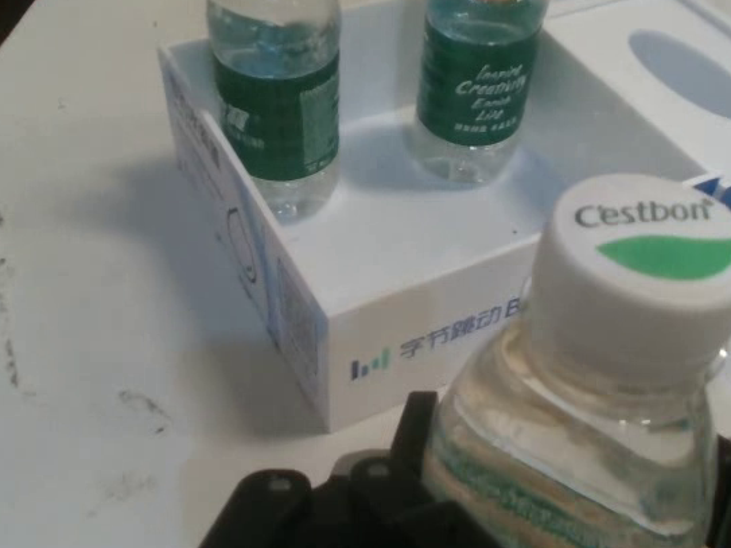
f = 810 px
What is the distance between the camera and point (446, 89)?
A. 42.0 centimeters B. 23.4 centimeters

A

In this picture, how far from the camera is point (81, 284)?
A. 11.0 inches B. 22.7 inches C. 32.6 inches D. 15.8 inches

D

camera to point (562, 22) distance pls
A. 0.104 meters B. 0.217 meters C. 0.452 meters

C

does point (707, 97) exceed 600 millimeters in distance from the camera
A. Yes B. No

B

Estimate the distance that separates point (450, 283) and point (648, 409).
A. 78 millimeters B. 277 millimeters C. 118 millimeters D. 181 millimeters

D

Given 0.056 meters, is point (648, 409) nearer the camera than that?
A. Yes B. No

B

